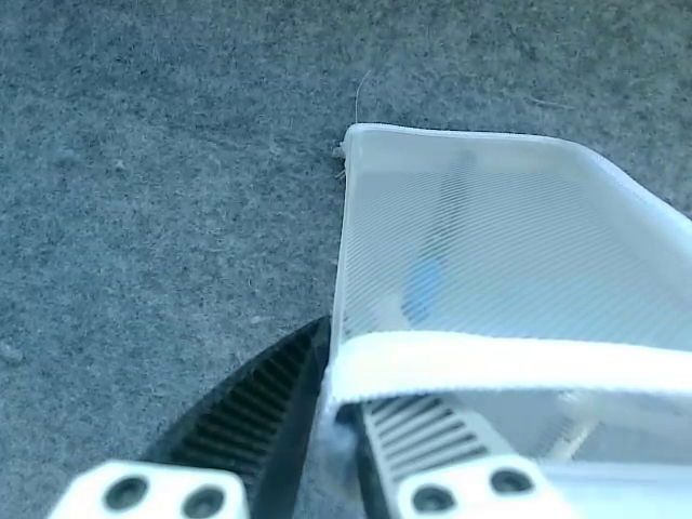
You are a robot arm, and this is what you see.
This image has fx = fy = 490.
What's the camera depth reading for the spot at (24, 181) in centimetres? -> 27.0 cm
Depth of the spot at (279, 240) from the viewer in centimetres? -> 27.0 cm
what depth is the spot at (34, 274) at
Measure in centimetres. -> 27.1 cm
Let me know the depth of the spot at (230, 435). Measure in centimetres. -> 9.0 cm
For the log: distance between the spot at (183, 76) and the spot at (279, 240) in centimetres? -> 10.5 cm
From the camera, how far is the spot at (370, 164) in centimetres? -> 26.2 cm
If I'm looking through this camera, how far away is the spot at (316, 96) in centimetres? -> 26.6 cm
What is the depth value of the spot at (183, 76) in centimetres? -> 27.0 cm
